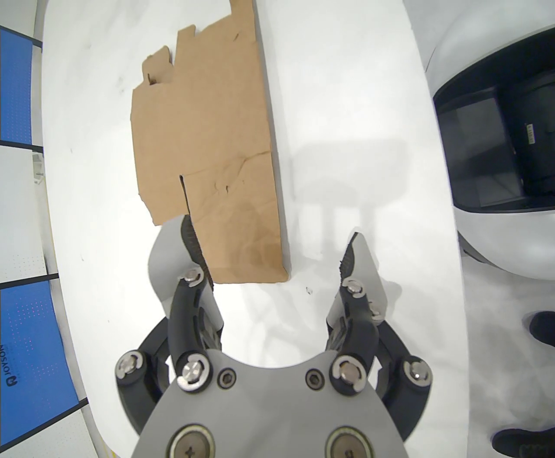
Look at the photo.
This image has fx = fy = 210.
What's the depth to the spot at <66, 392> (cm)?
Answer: Approximately 185.3 cm.
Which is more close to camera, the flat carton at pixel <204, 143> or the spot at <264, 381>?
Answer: The spot at <264, 381>.
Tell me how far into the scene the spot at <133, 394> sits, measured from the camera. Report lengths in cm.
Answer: Approximately 6.3 cm.
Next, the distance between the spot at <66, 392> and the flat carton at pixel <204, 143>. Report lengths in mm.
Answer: Approximately 3099 mm.
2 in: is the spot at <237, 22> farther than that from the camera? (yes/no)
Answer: Yes.
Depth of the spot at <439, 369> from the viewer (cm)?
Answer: Approximately 11.6 cm.
